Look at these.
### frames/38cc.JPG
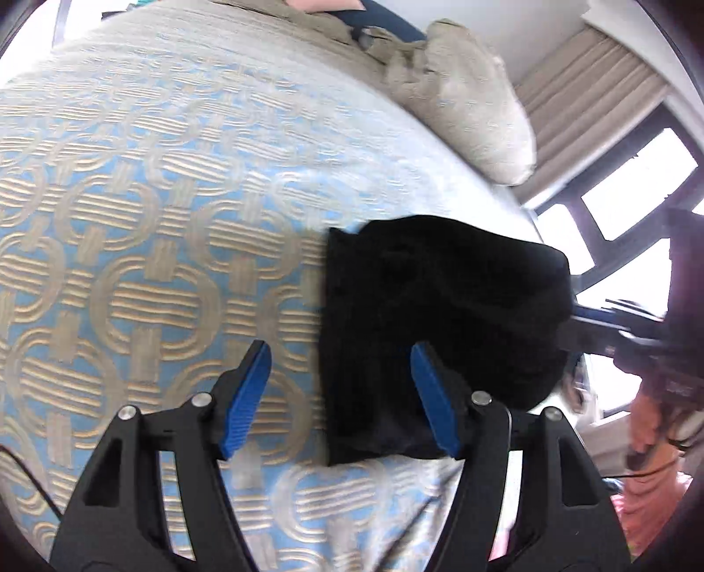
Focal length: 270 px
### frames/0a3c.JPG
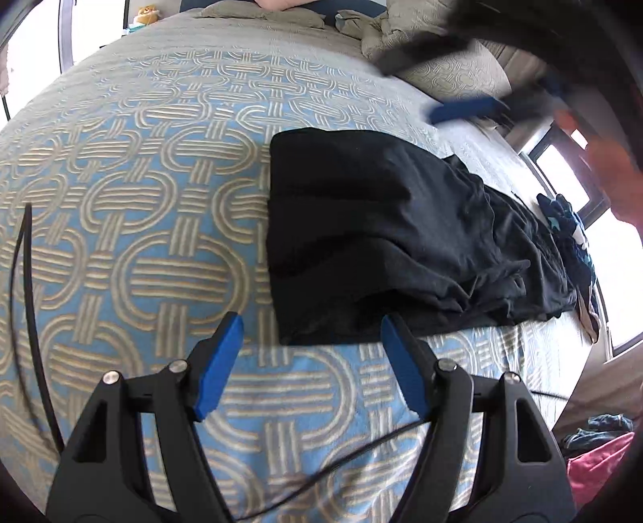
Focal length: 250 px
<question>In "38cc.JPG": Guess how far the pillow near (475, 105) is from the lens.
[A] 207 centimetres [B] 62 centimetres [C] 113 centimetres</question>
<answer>[B] 62 centimetres</answer>
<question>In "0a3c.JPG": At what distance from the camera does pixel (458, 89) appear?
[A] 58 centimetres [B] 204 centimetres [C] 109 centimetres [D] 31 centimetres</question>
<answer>[A] 58 centimetres</answer>
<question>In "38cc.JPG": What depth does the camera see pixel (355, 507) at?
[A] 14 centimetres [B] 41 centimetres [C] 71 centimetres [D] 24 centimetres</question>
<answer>[A] 14 centimetres</answer>
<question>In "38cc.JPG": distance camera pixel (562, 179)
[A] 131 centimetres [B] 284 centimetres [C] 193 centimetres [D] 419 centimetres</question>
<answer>[A] 131 centimetres</answer>
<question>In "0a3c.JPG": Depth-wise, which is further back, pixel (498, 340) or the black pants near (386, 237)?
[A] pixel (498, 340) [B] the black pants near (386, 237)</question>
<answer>[A] pixel (498, 340)</answer>
